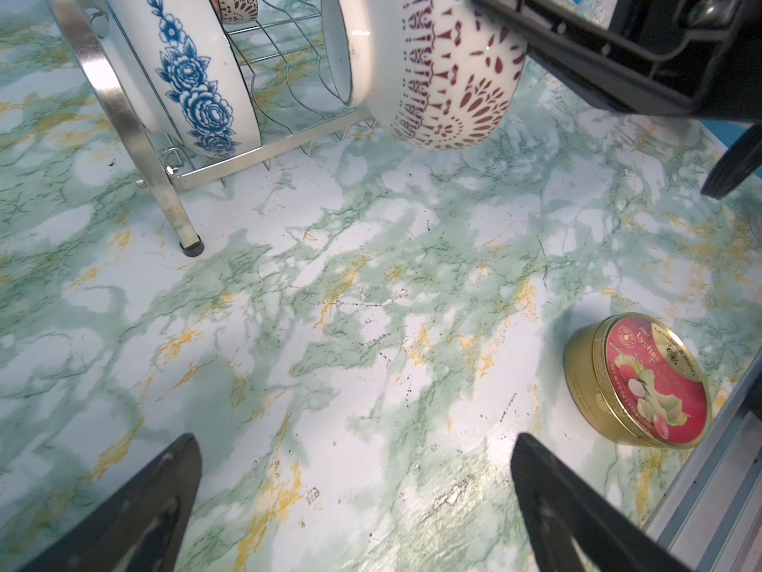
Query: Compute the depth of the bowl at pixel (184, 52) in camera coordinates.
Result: 16.0 cm or so.
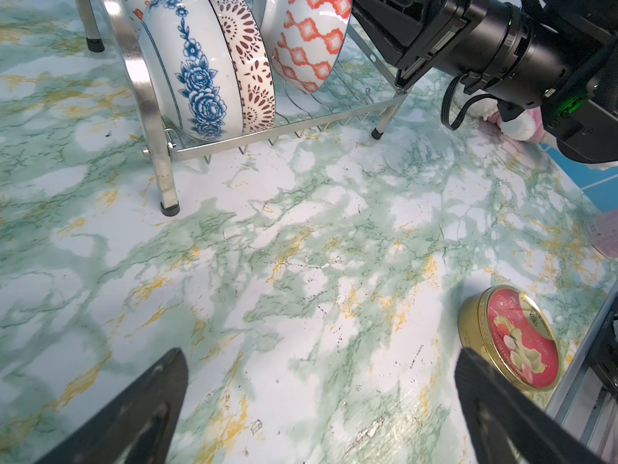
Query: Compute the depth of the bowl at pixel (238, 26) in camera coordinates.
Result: 20.7 cm or so.
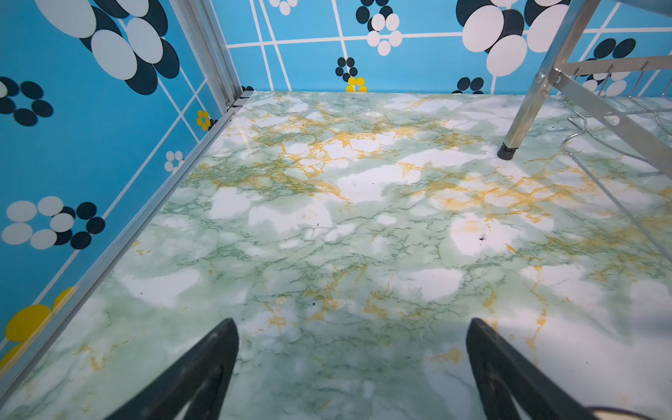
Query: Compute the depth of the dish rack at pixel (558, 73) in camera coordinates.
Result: 20.1 cm or so.
